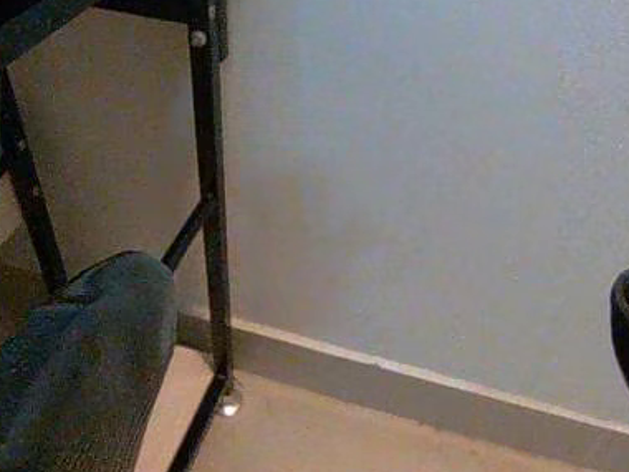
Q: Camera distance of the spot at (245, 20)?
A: about 617 mm
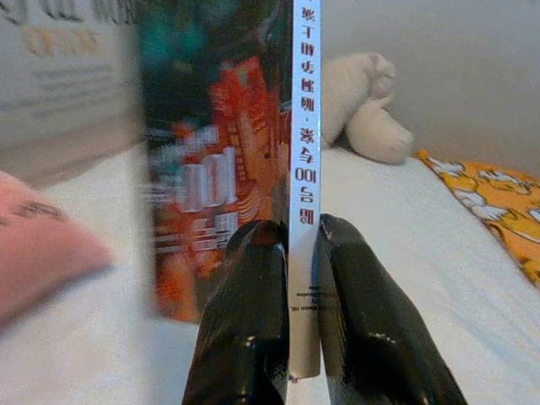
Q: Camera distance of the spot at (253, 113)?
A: about 145 mm
